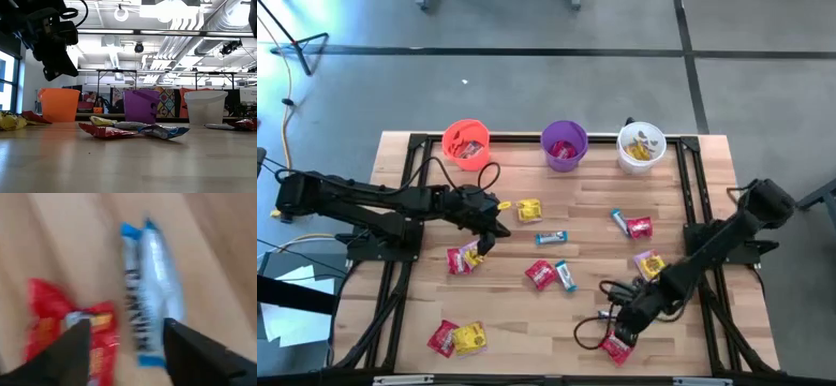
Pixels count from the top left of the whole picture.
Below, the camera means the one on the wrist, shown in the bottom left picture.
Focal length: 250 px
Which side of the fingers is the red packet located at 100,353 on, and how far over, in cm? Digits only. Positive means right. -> -1.5
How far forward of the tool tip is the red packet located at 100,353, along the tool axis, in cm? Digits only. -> 3.9
